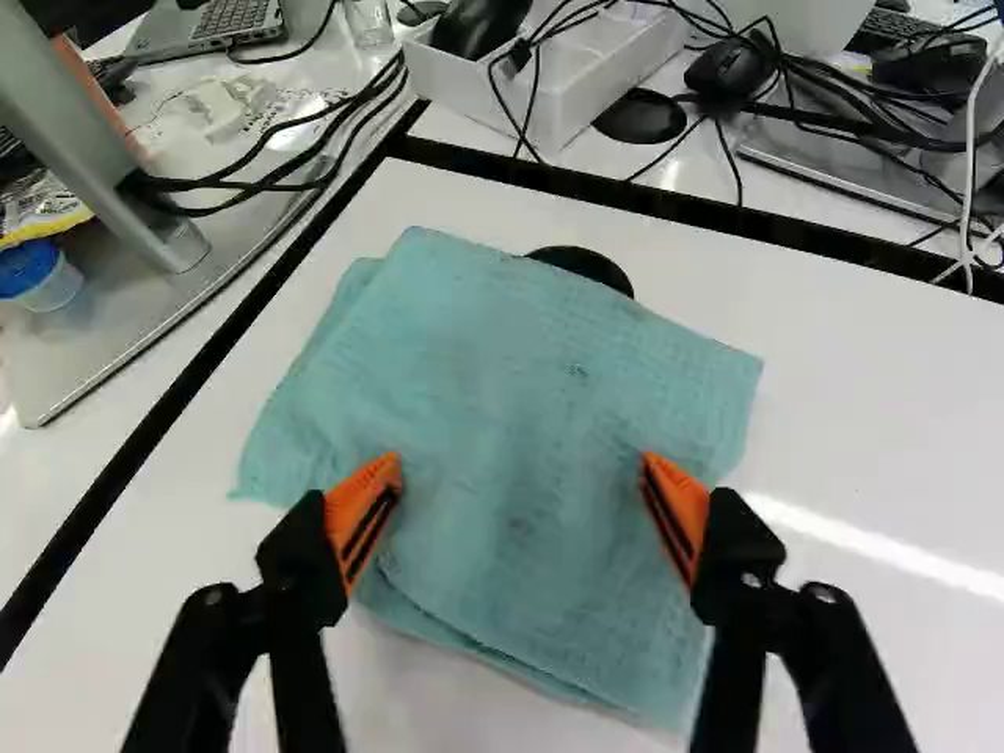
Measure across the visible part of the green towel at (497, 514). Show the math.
Real size ≈ 20.1 cm
Endpoints: (443, 645), (596, 280)
Size in pixels = √((596 − 443)² + (645 − 280)²) = 396 px
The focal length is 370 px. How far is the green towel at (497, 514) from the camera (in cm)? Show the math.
Distance = focal length × real size ÷ size in pixels = 370 × 20.1 ÷ 396 = 18.8 cm
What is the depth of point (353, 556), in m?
0.14
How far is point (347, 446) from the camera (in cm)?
18.7
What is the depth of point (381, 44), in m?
0.49
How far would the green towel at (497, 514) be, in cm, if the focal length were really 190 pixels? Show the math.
Distance = focal length × real size ÷ size in pixels = 190 × 20.1 ÷ 396 = 9.6 cm
